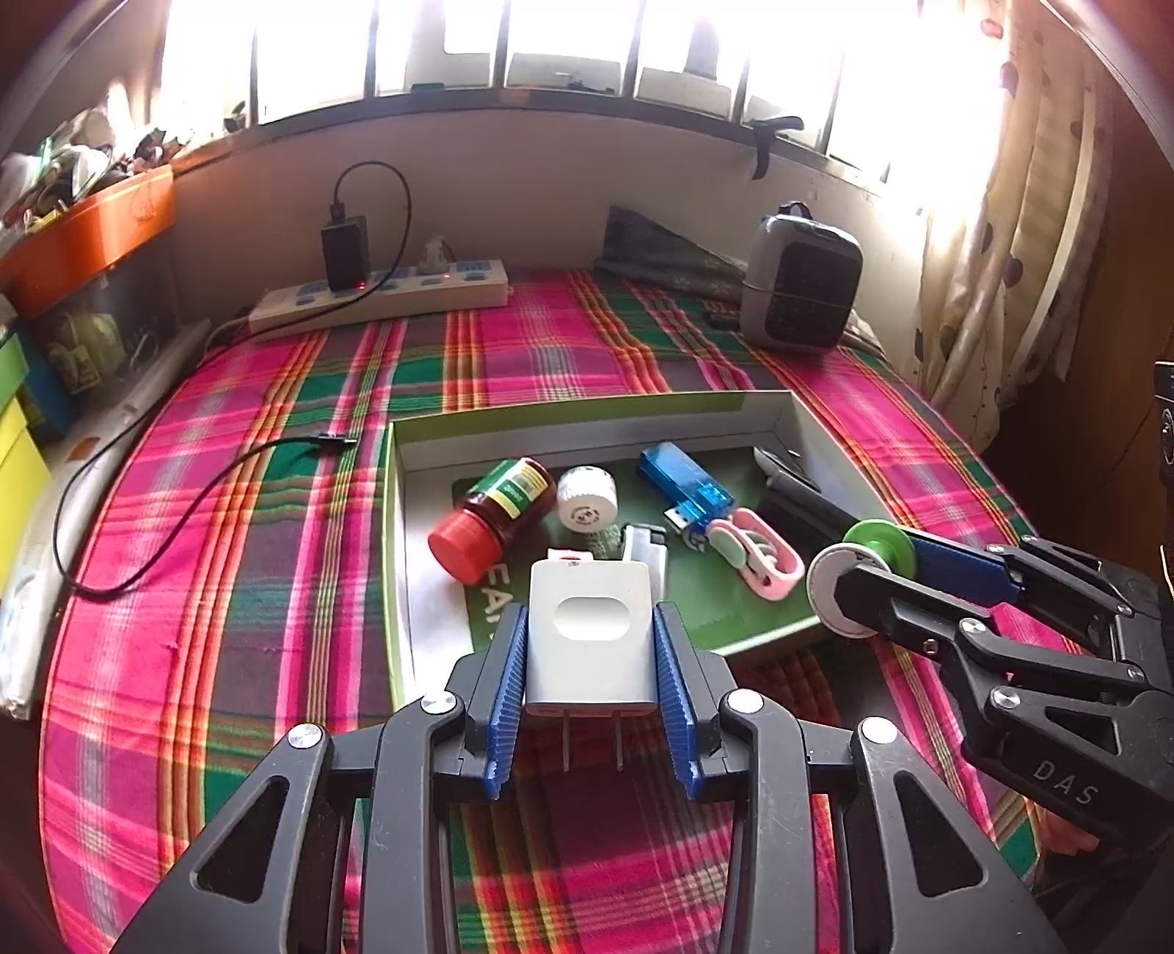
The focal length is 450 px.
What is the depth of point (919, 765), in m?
0.051
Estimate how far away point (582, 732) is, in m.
0.151
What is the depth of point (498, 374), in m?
0.302
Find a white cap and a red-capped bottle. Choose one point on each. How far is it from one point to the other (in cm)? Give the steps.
White cap: pixel (588, 508), depth ~ 20.1 cm
Red-capped bottle: pixel (511, 498), depth ~ 18.5 cm
Difference across the image ~ 3.2 cm
Depth difference = 20.1 - 18.5 = 1.6 cm
Straight-line distance = sqrt(difference across the image**2 + depth difference**2) = sqrt(3.2**2 + 1.6**2) = 3.6 cm
